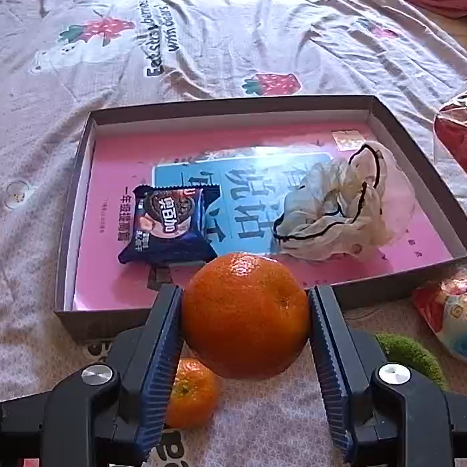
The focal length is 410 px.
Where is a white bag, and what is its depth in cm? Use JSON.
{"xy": [351, 206], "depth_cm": 28.5}
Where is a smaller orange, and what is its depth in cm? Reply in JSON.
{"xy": [195, 390], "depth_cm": 19.8}
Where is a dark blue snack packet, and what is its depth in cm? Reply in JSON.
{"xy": [169, 215], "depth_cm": 29.0}
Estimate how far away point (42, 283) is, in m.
0.26
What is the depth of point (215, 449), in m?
0.19
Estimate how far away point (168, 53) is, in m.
0.52
